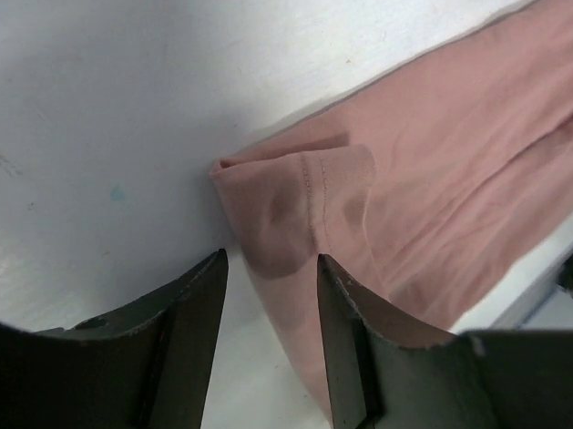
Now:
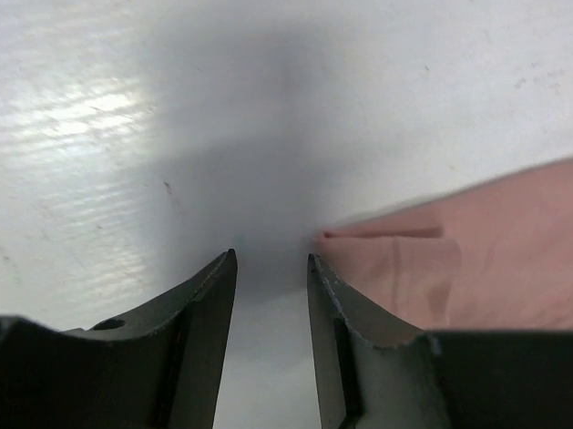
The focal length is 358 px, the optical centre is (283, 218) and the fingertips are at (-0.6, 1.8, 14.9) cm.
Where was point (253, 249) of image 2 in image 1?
[138, 203]
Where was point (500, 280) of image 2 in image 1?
[406, 176]
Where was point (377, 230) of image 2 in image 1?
[280, 148]
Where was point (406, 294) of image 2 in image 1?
[322, 213]
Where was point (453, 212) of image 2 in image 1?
[356, 114]
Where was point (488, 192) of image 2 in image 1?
[387, 86]
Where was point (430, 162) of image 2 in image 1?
[325, 58]
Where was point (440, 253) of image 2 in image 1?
[352, 162]
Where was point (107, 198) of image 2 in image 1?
out of view
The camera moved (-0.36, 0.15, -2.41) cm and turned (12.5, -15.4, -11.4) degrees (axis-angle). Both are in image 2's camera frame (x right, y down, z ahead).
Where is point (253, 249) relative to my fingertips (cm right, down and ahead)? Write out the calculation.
Same point in image 1: (138, 203)
Lens distortion: small
With the camera's turn undone = (138, 203) rotated by (-12.5, 15.4, 11.4) degrees = (238, 262)
Parallax in x = 238 - 253 = -15 px
Pixels from centre = 238 - 283 = -45 px
Depth = (focal length * move right - pixels from centre * move ahead) / parallax = (358 * (-0.36) - (-45) * (-2.41)) / (-15) = (-128.88 - 108.45) / (-15) = -237.33 / (-15) = 15.8 cm
Right of the camera = (x - centre x) * depth / focal length = (253 - 283) * 15.8 / 358 = -1.3 cm
Down from the camera = (y - centre y) * depth / focal length = (249 - 218) * 15.8 / 358 = 1.4 cm
Offset = (right, down, depth) - fingertips = (-1.3, 1.4, 15.8) - (-0.6, 1.8, 14.9) = (-0.7, -0.4, 0.9) cm
Is that point where the fingertips would close? maybe
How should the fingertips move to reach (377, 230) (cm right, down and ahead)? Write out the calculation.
Same point in image 1: (280, 148)
Lens distortion: small
With the camera's turn undone = (280, 148) rotated by (-12.5, 15.4, 11.4) degrees = (384, 236)
Parallax in x = 384 - 377 = 7 px, too small to triangulate
Depth by eye: about 16.7 cm
Right of the camera = (x - centre x) * depth / focal length = (377 - 283) * 16.7 / 358 = 4.4 cm
Down from the camera = (y - centre y) * depth / focal length = (230 - 218) * 16.7 / 358 = 0.6 cm
Offset = (right, down, depth) - fingertips = (4.4, 0.6, 16.7) - (-0.6, 1.8, 14.9) = (5.0, -1.2, 1.8) cm
Is that point where the fingertips would close? no
